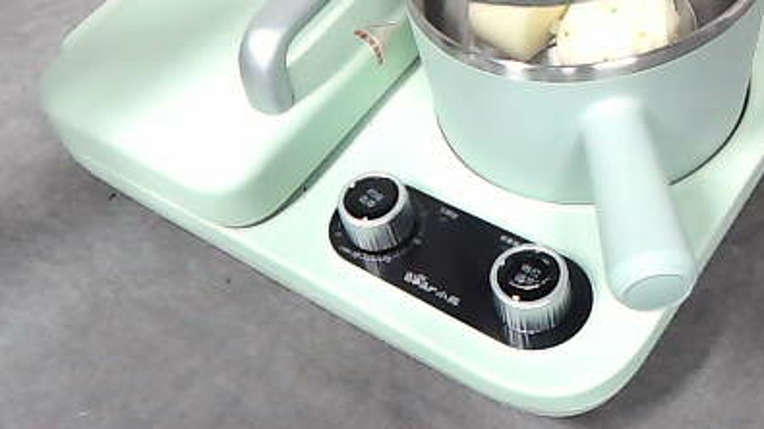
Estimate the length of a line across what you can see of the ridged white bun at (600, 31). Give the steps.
True span ≈ 5.0 cm
Endpoints: (554, 42), (675, 14)
Apparent span = √((675 − 554)² + (42 − 14)²) = 124 px
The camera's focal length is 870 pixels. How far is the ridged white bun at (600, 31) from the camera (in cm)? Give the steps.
Distance from the camera = focal length × true span / apparent span = 870 × 5.0 / 124 = 35.1 cm
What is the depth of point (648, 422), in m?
0.393
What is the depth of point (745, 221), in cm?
44.4
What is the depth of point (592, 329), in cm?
36.1
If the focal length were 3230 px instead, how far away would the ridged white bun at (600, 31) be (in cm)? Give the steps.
Distance from the camera = focal length × true span / apparent span = 3230 × 5.0 / 124 = 130.2 cm
